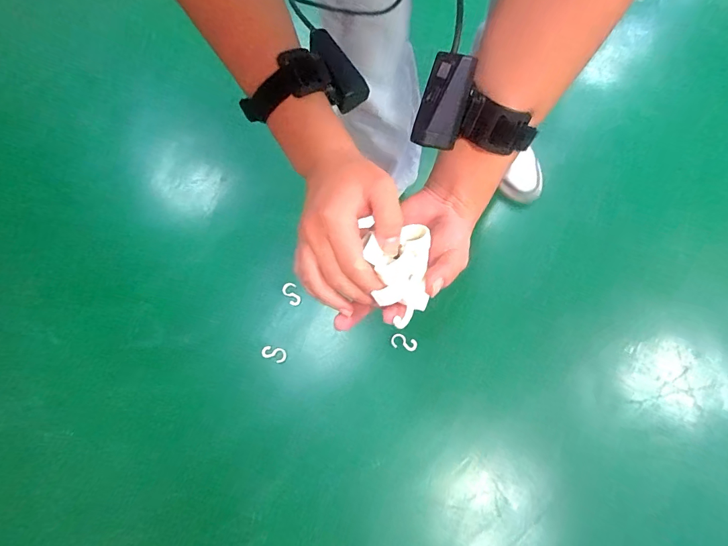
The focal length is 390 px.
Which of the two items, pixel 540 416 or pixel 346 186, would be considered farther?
pixel 540 416

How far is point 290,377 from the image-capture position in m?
0.91

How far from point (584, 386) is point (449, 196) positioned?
2.457 ft

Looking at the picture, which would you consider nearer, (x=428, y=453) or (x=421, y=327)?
(x=428, y=453)

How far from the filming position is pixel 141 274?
3.392 ft

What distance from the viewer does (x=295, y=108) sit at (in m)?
0.32

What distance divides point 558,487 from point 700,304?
53.7 centimetres

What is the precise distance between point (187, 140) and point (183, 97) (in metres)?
0.13

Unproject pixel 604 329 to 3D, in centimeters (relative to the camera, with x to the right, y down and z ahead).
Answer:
(55.5, 13.1, 90.5)

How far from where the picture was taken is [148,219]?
1.03 metres

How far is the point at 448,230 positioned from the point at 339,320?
0.12 metres

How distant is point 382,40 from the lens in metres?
0.54

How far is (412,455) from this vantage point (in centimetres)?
83.8

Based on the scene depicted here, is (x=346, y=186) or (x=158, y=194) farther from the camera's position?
(x=158, y=194)

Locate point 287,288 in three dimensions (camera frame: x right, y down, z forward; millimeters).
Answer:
(-191, 39, 977)

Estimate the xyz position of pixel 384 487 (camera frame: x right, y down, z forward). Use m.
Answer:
(0.042, 0.451, 0.821)

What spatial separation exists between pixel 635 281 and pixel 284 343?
84.6 cm

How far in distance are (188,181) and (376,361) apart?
28.47 inches

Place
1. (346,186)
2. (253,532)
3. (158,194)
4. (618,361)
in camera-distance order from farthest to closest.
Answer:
(158,194) > (618,361) > (253,532) > (346,186)

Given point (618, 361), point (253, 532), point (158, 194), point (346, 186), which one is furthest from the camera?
point (158, 194)

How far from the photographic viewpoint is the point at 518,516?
814 millimetres

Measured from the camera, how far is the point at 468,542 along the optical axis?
0.80m

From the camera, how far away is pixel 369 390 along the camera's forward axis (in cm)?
89.1
